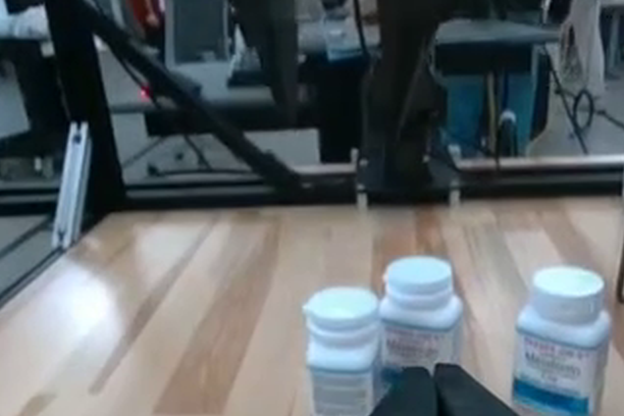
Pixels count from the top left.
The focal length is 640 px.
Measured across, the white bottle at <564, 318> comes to 4.8 centimetres.
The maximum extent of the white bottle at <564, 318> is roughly 8.8 centimetres.
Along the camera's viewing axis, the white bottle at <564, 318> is 35.0 centimetres out.
